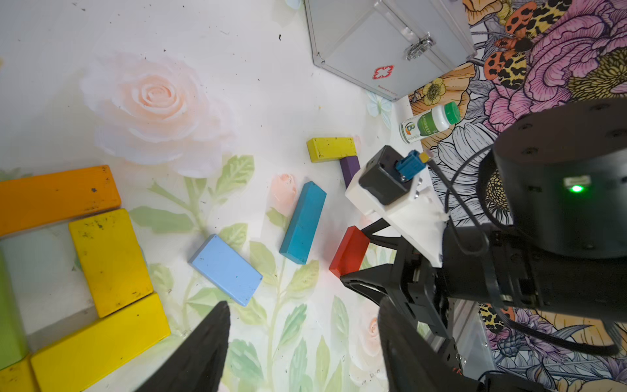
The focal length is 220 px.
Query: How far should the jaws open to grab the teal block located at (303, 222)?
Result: 33 mm
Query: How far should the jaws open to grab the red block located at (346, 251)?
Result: 35 mm
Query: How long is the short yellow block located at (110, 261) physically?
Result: 59 mm
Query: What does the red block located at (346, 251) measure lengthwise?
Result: 61 mm
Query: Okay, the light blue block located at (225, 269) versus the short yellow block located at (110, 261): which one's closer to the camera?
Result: The short yellow block
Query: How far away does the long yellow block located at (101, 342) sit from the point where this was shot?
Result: 135 mm
